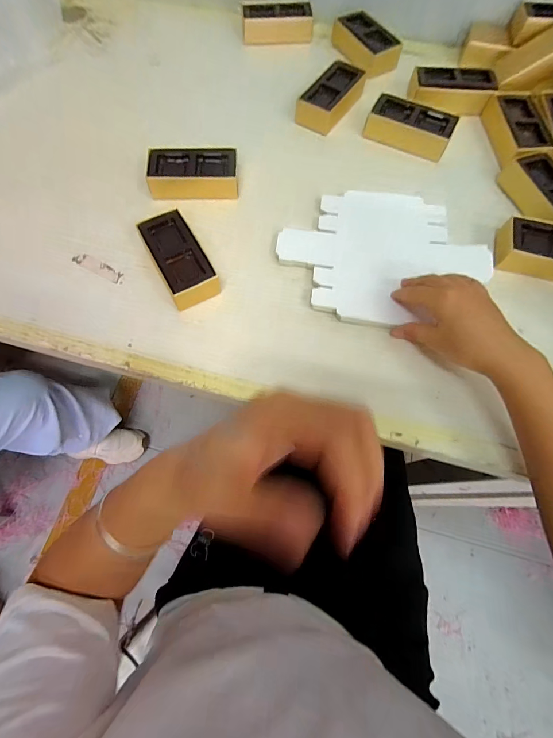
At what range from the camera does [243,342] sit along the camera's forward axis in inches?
14.64

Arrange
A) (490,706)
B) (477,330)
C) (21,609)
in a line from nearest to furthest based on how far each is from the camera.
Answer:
(21,609) < (477,330) < (490,706)

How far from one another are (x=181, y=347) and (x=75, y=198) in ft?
0.880

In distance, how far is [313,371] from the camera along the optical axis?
36.1 centimetres

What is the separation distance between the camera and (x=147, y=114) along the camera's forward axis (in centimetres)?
51.5

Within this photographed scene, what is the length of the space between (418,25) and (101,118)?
54.9 cm

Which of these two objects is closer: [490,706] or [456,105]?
[456,105]

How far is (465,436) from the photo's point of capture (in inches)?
13.72

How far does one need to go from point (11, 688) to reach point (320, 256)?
1.448ft

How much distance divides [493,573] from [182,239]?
3.655 feet

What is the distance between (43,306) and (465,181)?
568mm

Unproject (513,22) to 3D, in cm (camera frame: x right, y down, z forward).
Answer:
(35.0, -51.7, 54.9)

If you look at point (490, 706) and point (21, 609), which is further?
point (490, 706)

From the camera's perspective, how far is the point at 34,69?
1.677ft

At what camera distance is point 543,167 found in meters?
0.465

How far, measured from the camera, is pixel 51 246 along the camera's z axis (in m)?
0.401

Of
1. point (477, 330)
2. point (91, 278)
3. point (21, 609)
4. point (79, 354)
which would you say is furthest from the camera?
point (91, 278)

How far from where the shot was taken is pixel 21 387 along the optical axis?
597 millimetres

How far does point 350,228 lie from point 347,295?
0.329 feet

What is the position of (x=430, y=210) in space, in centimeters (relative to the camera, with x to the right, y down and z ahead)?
(19.2, -19.9, 44.6)

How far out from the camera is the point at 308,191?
0.455 metres

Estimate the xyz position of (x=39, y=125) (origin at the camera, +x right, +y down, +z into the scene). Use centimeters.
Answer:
(-33.9, -34.3, 46.9)

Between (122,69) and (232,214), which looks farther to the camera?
(122,69)
